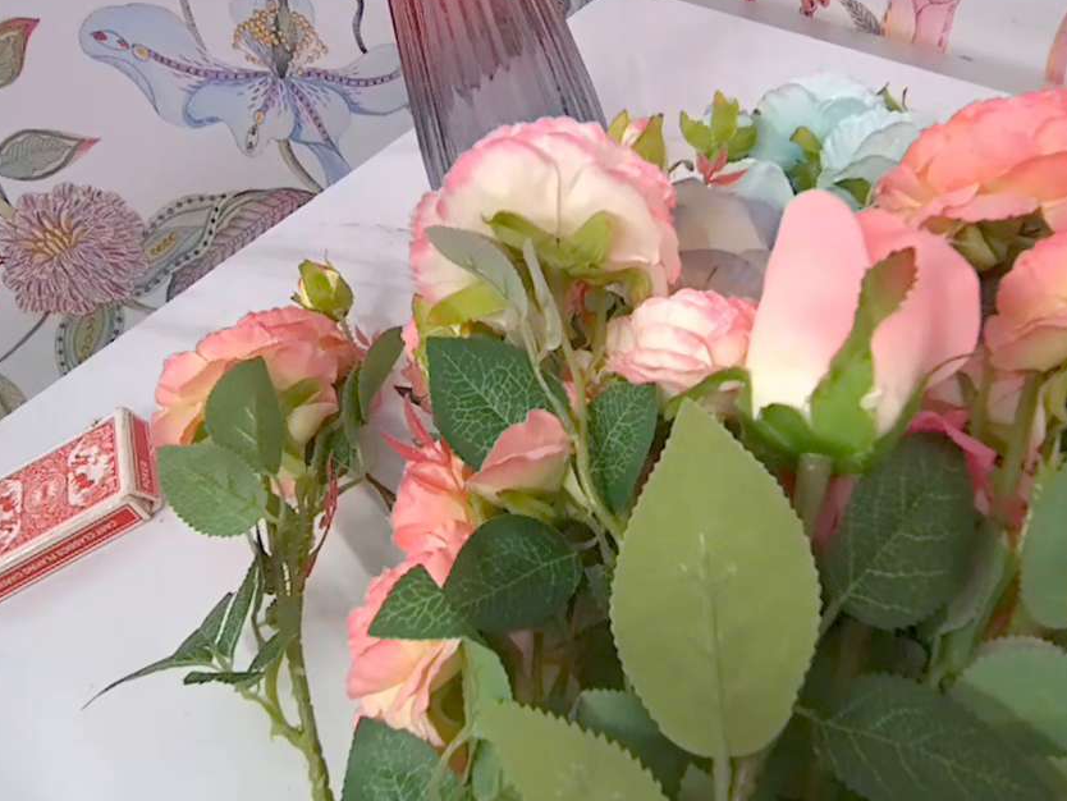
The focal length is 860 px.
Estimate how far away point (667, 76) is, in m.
0.549
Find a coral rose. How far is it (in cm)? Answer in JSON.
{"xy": [1019, 155], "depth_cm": 23.7}
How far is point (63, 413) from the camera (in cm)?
49.7
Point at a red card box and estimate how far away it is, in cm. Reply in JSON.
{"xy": [46, 512], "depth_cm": 42.3}
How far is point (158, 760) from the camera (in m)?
0.342
